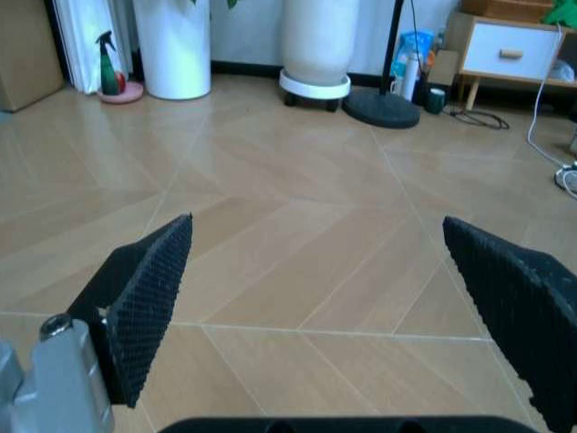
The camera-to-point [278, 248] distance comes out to 798 mm.
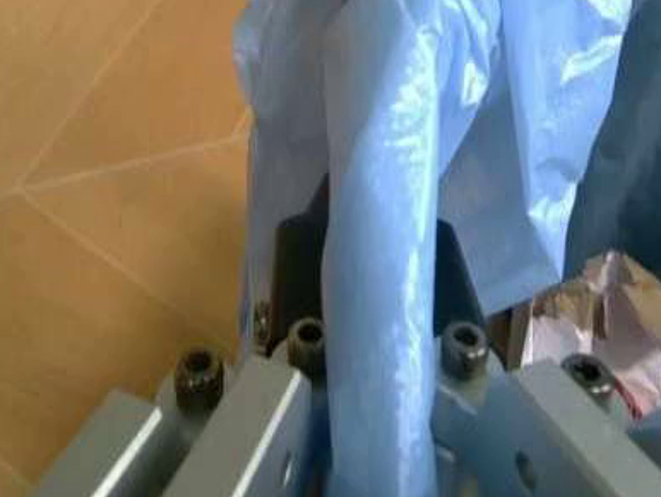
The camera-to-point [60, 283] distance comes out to 466 mm.
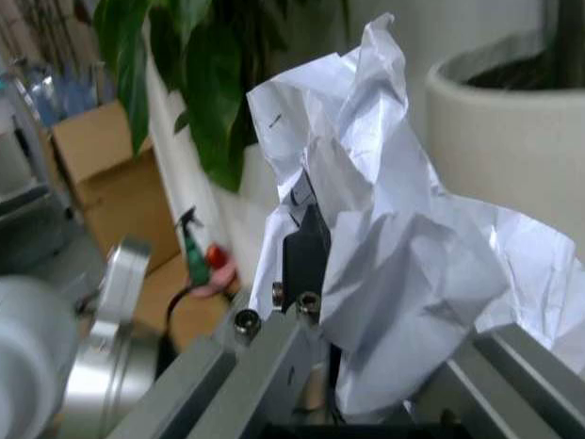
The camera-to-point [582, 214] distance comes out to 291 mm.
